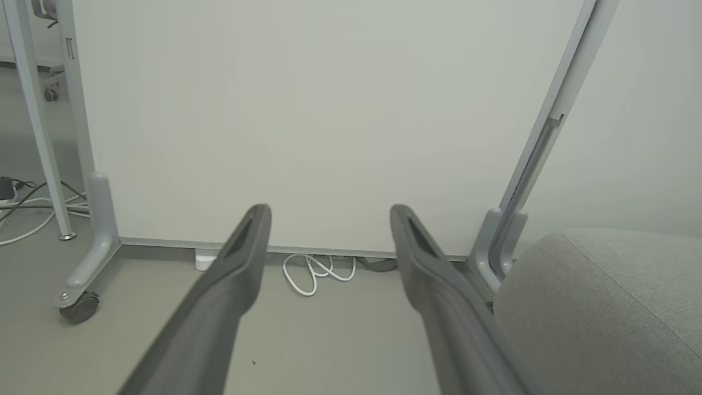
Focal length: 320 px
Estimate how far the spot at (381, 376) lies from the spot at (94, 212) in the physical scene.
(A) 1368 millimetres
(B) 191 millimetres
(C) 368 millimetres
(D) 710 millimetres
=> D
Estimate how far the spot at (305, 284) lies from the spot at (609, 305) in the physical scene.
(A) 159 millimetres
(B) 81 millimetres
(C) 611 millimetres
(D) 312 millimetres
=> C
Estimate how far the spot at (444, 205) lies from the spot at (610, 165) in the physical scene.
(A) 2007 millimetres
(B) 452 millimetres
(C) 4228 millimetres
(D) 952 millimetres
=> B
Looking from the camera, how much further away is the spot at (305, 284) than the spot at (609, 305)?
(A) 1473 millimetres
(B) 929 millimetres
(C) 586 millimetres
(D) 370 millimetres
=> D
